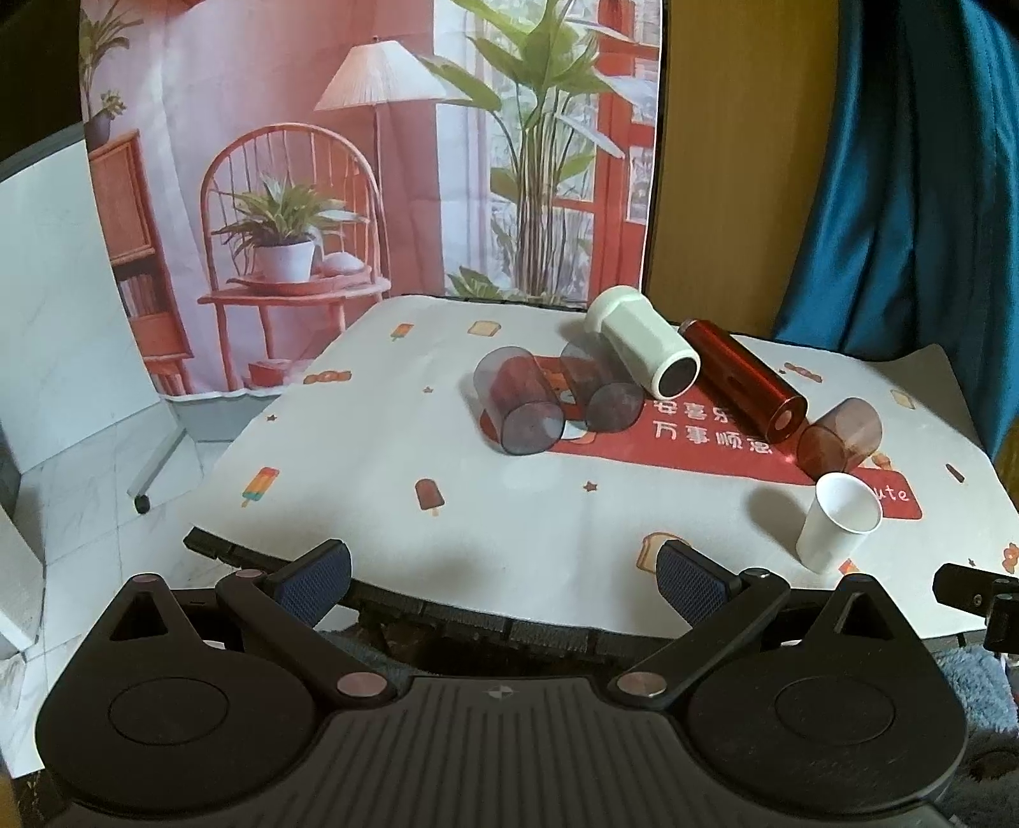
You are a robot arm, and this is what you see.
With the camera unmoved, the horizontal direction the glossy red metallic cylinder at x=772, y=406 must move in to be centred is left.
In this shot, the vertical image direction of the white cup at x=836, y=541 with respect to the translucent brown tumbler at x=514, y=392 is down.
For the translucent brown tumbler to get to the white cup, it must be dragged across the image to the right.
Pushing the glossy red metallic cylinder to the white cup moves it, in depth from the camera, closer
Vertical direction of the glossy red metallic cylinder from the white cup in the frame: up
